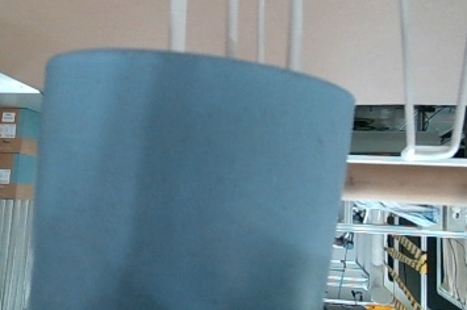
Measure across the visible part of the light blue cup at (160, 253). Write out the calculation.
Real size ≈ 6.3 cm
Edges: (33, 243), (326, 267)
Size in pixels = √((326 − 33)² + (267 − 243)²) = 294 px
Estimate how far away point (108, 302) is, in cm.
9.5
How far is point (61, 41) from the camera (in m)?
0.602
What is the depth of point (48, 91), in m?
0.110
